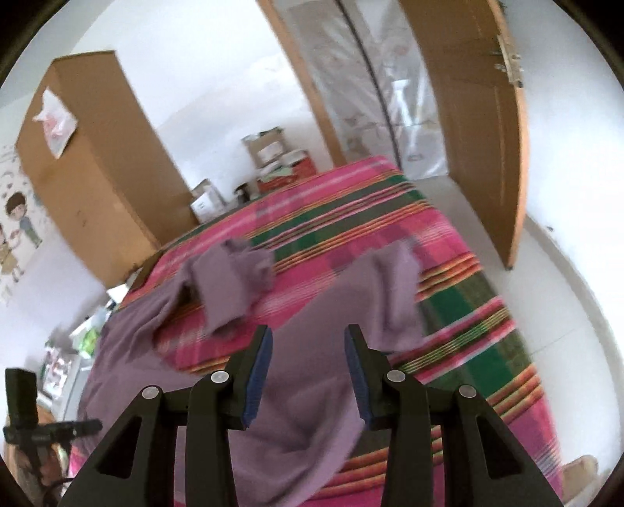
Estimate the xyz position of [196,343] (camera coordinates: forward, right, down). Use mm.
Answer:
(296, -158, 104)

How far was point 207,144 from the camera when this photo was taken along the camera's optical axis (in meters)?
1.26

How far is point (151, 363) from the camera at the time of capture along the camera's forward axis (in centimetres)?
28.1

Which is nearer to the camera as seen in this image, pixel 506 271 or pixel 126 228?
pixel 506 271

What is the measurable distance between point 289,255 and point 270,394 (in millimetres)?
215

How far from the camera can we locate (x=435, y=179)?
1.61m

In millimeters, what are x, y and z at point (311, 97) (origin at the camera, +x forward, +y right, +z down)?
(1090, 4, -945)

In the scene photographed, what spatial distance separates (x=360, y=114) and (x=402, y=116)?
310mm

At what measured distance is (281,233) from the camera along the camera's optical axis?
1.367ft

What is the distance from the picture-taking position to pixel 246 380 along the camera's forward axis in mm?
77

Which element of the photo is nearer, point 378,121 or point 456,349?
point 456,349

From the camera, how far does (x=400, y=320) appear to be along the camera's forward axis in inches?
7.43

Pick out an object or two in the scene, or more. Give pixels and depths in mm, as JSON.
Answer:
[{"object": "garment", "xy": [304, 410], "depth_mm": 163}]

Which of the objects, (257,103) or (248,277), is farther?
(257,103)

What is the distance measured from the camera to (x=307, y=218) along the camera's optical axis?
0.42 metres

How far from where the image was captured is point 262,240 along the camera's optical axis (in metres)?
0.43

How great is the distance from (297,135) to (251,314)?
1262 mm

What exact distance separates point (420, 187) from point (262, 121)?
120.7 cm
